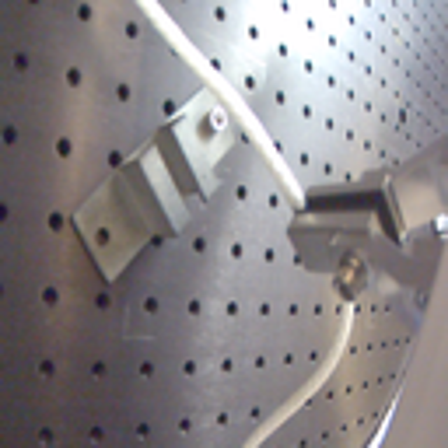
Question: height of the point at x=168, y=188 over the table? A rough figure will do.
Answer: 3 cm

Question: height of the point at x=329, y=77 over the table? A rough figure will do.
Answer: 0 cm

